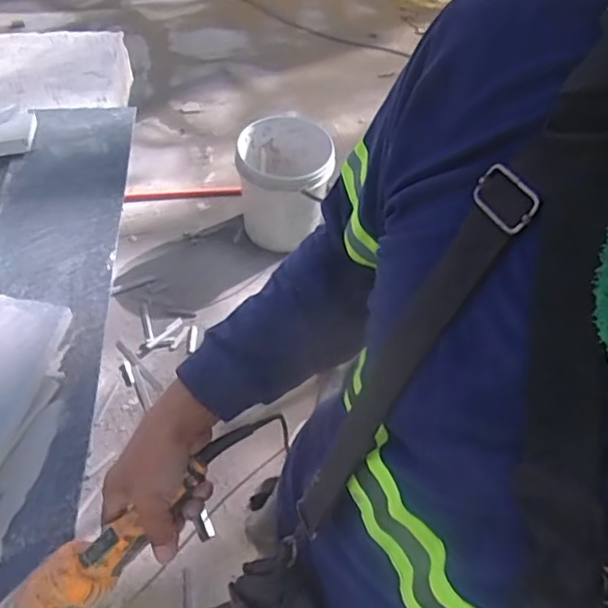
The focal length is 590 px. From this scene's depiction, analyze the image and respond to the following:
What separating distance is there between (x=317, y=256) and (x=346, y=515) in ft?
0.69

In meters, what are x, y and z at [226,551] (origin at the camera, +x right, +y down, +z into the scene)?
(-0.178, 0.568, 1.353)

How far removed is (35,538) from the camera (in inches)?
25.34

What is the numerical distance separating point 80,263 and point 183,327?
0.85m

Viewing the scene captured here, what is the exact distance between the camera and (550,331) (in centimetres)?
22.6

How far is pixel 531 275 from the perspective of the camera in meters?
0.23

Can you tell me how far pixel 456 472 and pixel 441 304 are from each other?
0.08m

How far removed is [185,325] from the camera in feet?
5.62

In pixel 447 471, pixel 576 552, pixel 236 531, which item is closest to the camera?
pixel 576 552

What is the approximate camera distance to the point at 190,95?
2.44 meters

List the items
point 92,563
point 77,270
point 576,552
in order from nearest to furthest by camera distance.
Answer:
point 576,552
point 92,563
point 77,270

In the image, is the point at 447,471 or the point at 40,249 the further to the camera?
the point at 40,249

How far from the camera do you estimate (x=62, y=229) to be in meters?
0.92

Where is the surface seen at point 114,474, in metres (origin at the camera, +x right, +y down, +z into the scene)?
(-0.169, 0.152, 0.519)

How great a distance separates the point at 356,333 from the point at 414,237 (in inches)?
9.27

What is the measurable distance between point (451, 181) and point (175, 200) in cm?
187.2

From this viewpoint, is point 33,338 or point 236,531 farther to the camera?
point 236,531

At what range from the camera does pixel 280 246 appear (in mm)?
1861

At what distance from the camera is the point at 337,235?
0.49 meters

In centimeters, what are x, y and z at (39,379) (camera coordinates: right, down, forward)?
(-33.0, 9.3, 72.1)

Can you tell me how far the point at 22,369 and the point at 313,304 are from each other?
429mm

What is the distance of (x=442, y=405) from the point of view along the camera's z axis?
275 millimetres

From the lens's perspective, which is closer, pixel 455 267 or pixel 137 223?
pixel 455 267
